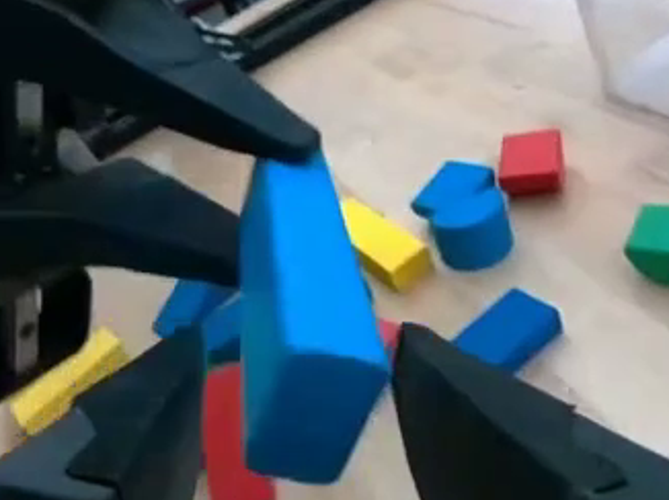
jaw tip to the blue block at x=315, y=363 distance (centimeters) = 2.3
